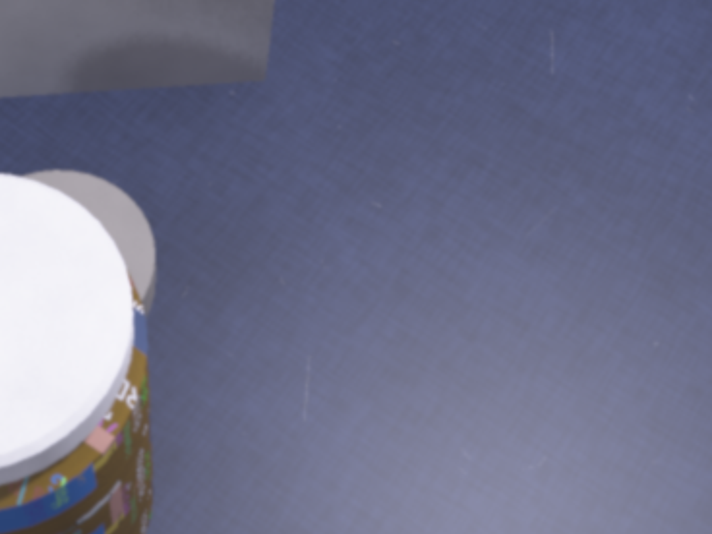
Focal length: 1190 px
Query: The spot at x=74, y=430 and the spot at x=376, y=384: distance, in mm? Digits only.
Result: 180
Query: Say the depth of the spot at x=111, y=335. [mm] Digits only.
Result: 260
Query: Guess how far the spot at x=384, y=70 is from the lens. [mm] Digits only.
Result: 483
Query: What's the depth of the spot at x=169, y=339 in this frame, in mm? Digits only.
Result: 416
Query: How far back from the lens is the spot at x=74, y=430, in mm? Digits only.
Result: 252
Query: how far is it the spot at x=111, y=335 to the spot at x=248, y=246
[mm] Digits only.
Result: 179
Query: From this vantage point, how far off is the spot at x=327, y=430, in mm? Digits only.
Result: 409
